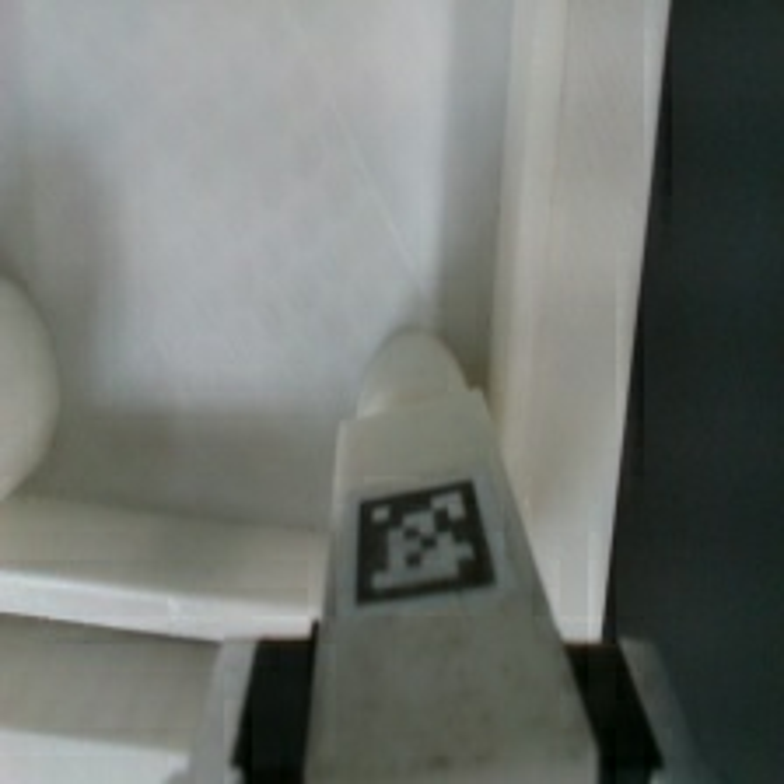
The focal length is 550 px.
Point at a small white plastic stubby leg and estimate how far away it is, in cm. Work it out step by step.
Position in the image: (411, 365)
Opposite edges: (367, 380), (451, 356)
Apparent size = sqrt((451 - 367)^2 + (380 - 356)^2) = 87 px
Physical size ≈ 2.2 cm
Depth = focal length * physical size / apparent size = 550 * 2.2 / 87 = 13.9 cm
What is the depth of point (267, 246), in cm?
14.6
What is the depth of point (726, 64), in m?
0.14
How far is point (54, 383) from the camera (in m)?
0.15
